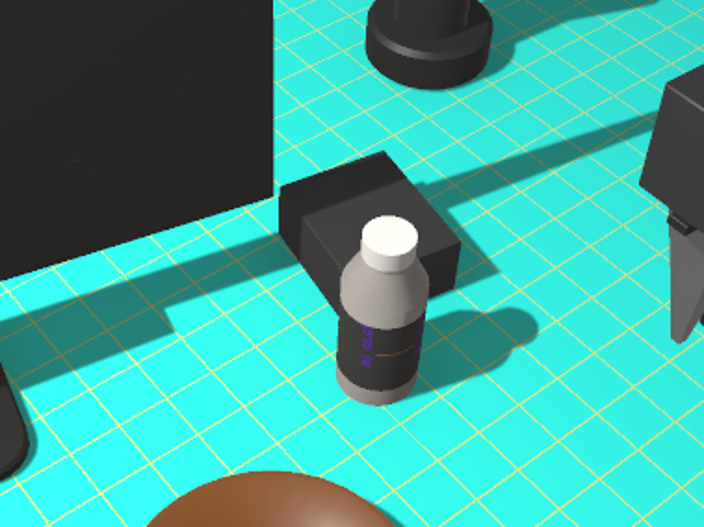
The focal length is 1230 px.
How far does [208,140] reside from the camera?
27.23 inches

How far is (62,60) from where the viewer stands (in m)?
0.609

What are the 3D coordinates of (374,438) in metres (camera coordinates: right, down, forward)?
(0.013, 0.103, 0.718)

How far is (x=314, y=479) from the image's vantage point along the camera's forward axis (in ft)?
2.208

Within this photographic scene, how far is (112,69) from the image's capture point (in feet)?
2.056

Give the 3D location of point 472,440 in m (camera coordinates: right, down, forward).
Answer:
(0.071, 0.104, 0.720)

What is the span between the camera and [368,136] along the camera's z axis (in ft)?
2.952

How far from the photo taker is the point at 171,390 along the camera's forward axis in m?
0.734

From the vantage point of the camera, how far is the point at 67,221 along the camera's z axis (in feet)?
2.245

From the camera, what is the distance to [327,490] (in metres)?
0.670

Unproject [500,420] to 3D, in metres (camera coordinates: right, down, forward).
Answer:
(0.089, 0.094, 0.731)

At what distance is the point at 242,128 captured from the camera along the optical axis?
69.8cm
